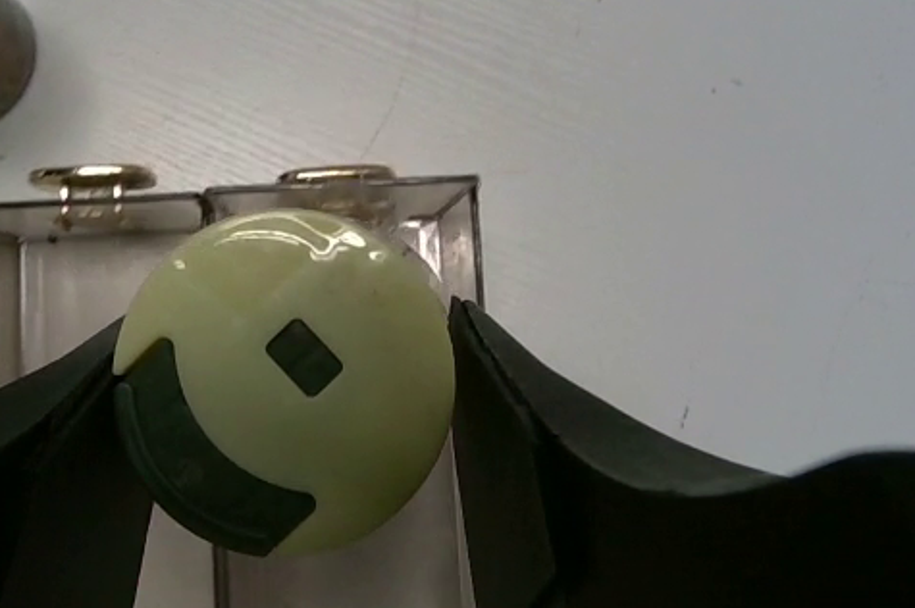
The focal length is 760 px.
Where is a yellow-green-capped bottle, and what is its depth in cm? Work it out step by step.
Location: (287, 380)
Endpoints: (277, 211), (292, 553)
Size in the image = √((292 − 277)² + (553 − 211)²) = 342 px
Real size ≈ 4.9 cm
Depth = focal length × real size ÷ size in the image = 760 × 4.9 ÷ 342 = 10.9 cm
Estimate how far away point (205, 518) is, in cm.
10.5
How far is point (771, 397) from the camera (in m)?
0.28
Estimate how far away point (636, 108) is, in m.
0.29
